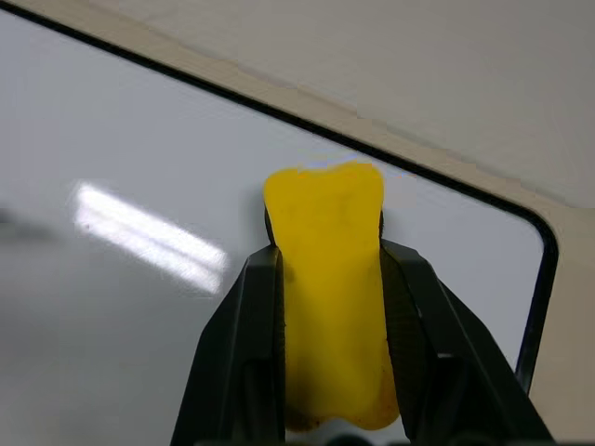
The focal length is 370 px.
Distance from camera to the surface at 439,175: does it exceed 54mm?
Yep

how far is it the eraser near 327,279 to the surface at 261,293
26mm

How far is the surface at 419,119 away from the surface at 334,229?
70mm

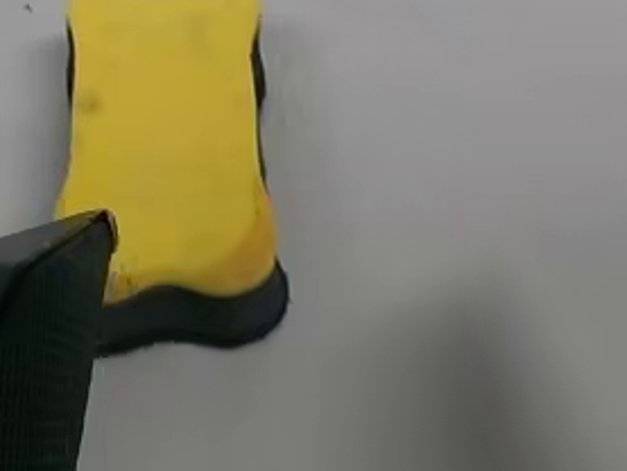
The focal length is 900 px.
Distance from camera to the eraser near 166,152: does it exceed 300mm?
Nope

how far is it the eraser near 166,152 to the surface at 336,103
43mm

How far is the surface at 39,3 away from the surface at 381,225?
87mm

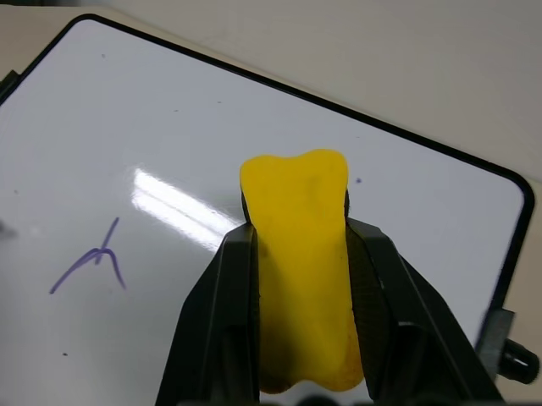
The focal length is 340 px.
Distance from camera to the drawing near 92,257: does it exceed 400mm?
Nope

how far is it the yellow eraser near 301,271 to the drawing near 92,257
112mm

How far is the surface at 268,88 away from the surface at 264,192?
103mm

